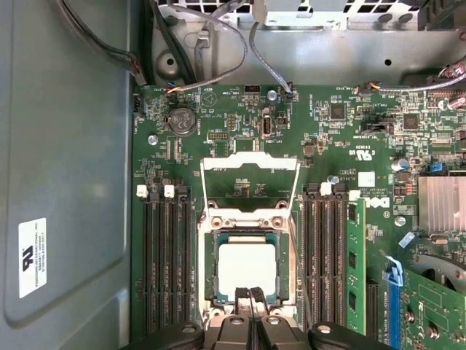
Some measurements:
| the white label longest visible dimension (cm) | 3.0 |
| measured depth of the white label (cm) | 11.9 |
